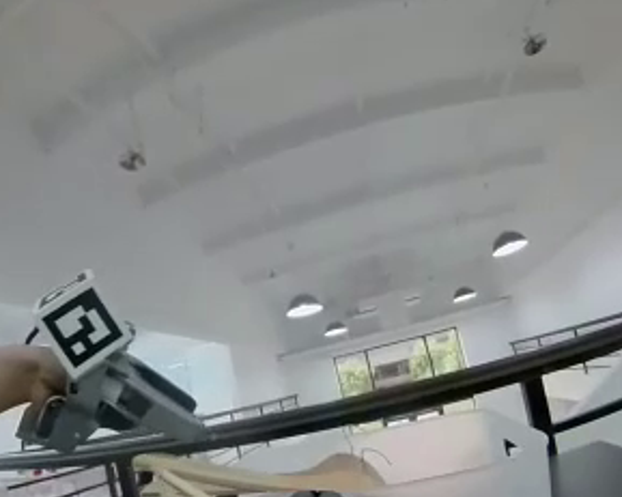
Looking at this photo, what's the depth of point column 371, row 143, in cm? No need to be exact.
389 centimetres
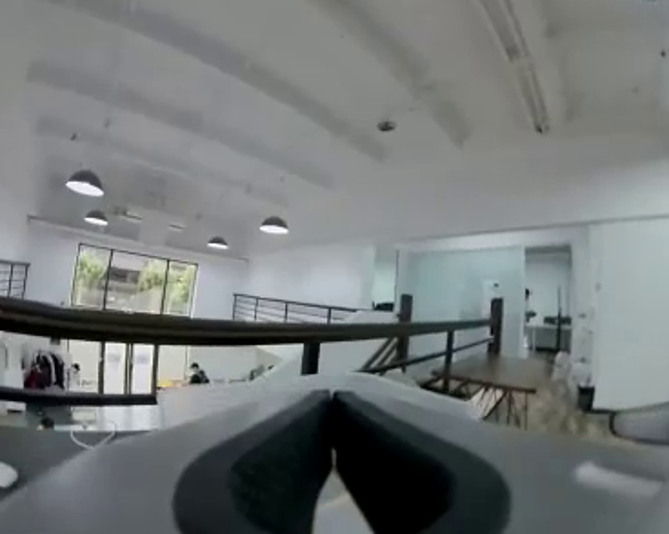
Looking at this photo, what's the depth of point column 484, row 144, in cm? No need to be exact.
366 centimetres
